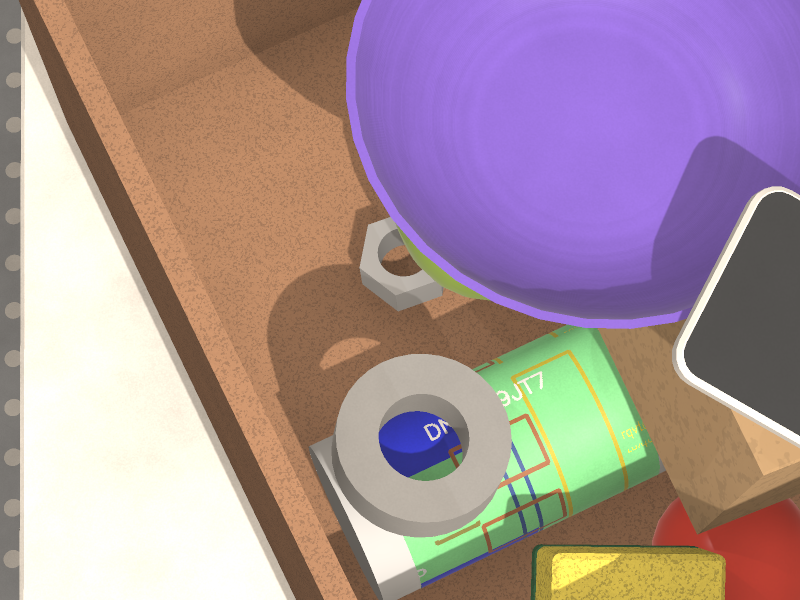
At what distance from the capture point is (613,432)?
928mm

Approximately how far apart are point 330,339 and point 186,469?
76mm

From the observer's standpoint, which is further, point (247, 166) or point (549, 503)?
point (247, 166)

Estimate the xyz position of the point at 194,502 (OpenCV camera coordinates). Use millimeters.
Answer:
(-79, 78, 992)

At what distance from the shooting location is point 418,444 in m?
0.92

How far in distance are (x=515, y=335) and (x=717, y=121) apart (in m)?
0.17

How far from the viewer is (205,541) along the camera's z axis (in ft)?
3.23

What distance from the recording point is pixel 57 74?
91.7cm

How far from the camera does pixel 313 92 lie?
1052 millimetres

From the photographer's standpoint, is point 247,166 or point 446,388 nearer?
point 446,388

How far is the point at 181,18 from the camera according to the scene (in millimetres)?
1008

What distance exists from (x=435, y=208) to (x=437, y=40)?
0.06 metres

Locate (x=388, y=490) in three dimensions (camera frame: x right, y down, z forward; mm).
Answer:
(-4, 66, 892)

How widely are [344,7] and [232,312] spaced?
13.9cm

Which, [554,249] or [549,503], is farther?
[549,503]

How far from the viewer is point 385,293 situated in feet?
3.30

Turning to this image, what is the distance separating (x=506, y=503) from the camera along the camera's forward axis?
925mm

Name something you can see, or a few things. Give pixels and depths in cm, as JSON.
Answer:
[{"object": "bowl", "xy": [576, 141], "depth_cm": 86.6}]
